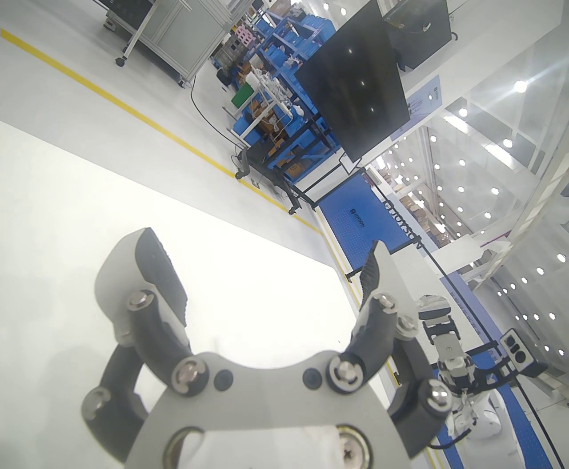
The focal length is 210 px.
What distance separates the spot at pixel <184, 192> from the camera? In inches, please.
Around 60.2 in
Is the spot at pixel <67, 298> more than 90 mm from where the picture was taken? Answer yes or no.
Yes
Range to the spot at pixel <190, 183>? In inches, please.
Around 64.9 in
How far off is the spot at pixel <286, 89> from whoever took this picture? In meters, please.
Around 3.636 m
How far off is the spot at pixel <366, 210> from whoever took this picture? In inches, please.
Around 139.5 in
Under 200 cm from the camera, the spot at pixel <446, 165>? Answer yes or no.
No
